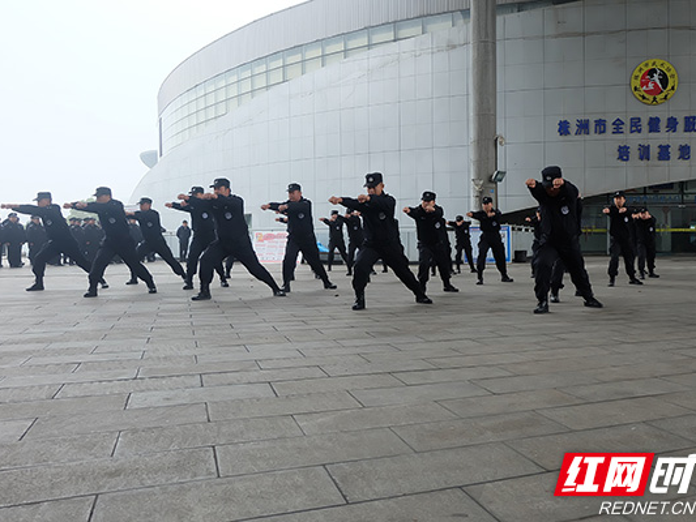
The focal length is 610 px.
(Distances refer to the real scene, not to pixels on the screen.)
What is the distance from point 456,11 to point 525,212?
31.8 feet

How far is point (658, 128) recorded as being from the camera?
81.0 feet

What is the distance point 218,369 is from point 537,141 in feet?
77.8

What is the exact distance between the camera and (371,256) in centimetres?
860

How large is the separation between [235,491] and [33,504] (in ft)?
2.38

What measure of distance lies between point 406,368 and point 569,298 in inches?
236

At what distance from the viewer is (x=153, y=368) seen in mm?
4628

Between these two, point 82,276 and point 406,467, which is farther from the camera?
point 82,276

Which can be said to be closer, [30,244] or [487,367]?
[487,367]

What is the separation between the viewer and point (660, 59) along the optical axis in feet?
80.4

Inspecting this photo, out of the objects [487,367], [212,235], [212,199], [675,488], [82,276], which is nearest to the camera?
[675,488]

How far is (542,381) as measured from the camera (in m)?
4.00

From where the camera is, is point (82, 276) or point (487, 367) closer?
point (487, 367)

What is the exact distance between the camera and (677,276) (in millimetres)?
14663

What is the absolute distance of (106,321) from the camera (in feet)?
24.3

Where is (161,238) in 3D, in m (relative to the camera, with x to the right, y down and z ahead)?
(-3.91, -0.48, 12.79)

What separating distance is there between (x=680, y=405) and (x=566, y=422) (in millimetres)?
794

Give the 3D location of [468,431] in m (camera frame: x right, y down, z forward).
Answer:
(0.60, 0.85, 2.99)

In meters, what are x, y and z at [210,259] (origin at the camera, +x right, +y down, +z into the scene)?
(-2.22, -0.03, 9.88)

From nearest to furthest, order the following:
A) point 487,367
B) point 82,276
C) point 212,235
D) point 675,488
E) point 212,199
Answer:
1. point 675,488
2. point 487,367
3. point 212,199
4. point 212,235
5. point 82,276

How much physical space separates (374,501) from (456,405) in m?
1.36

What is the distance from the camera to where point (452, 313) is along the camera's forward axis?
7742 millimetres

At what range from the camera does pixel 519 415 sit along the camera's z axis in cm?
324
